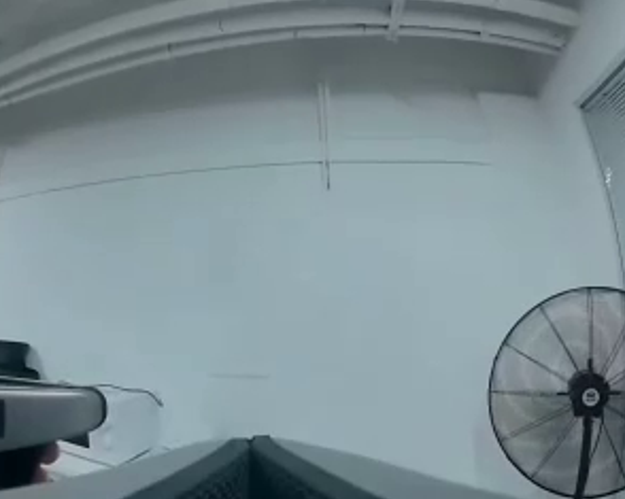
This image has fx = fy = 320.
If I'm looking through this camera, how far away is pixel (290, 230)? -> Estimated at 169.1cm.
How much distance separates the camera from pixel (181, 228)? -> Close to 169.9cm.
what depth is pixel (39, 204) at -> Somewhere near 176.3cm.
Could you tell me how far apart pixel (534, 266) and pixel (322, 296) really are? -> About 117.1cm apart.
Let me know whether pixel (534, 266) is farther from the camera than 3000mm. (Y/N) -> N
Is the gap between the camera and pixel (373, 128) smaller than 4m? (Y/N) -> Y
